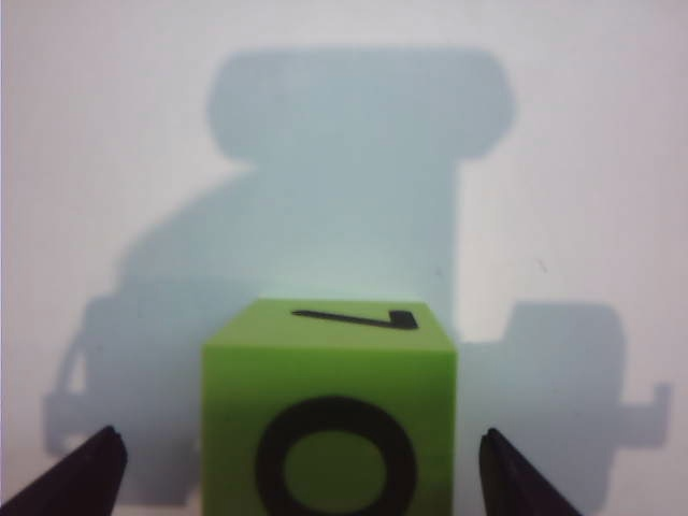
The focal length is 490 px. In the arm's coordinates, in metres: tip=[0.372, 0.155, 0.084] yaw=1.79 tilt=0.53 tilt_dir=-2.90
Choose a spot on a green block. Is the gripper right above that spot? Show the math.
Green block: pixel (328, 420)
Going straight down, the gripper lands at: (304, 446)
Gap right in the image ≈ 0.005 m
Gap up in the image ≈ 0.006 m
Image right, in the arm's axes = (cos(yaw), sin(yaw)) = (cos(1.79), sin(1.79)) = (-0.217, 0.976)
Image up, in the arm's axes = (-sin(yaw), cos(yaw)) = (-0.976, -0.217)
Move = gap right × image right + gap up × image up = 0.005 × (-0.217, 0.976) + 0.006 × (-0.976, -0.217) = (-0.007, 0.004) m
New position = tip + move = (0.372, 0.155) + (-0.007, 0.004) = (0.365, 0.159) m
Length of the move = √((-0.007)² + 0.004²) = 0.008 m
Lined up (within 0.02 m)? 0.008 < 0.02, so yes
